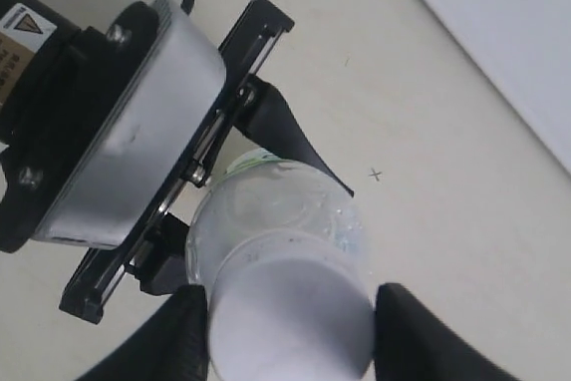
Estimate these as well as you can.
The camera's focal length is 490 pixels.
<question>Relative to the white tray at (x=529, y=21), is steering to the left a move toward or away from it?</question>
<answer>away from</answer>
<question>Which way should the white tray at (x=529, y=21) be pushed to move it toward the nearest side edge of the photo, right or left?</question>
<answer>right</answer>
